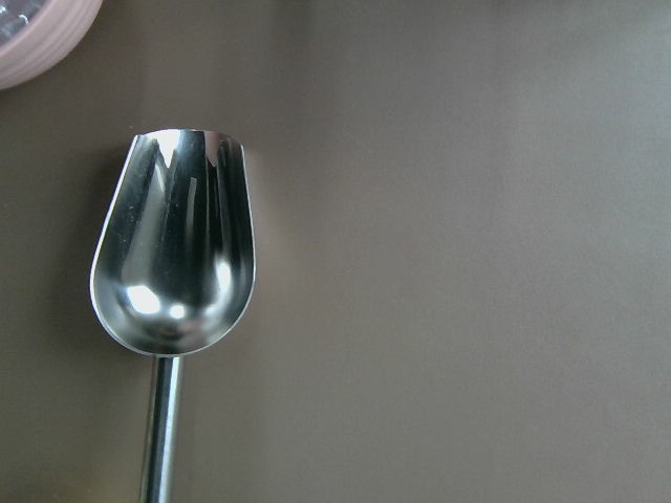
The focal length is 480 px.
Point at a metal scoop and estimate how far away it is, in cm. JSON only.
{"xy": [173, 267], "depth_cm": 30.7}
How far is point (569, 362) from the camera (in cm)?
34.2
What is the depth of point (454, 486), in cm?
34.2
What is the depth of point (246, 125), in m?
0.33
